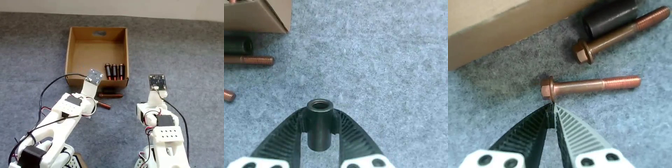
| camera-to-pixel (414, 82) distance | 16 cm |
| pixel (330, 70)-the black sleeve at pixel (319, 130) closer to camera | the black sleeve at pixel (319, 130) |
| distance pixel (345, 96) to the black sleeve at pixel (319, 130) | 6 cm |
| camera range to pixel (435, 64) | 16 cm |
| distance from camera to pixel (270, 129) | 16 cm |
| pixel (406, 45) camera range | 17 cm |
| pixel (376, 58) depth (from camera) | 17 cm |
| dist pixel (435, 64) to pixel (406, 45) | 4 cm |
